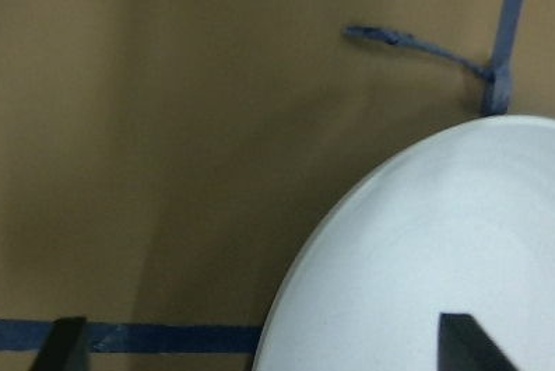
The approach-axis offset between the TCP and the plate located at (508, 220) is 10.4 cm.
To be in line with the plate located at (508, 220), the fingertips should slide 10.8 cm to the right.
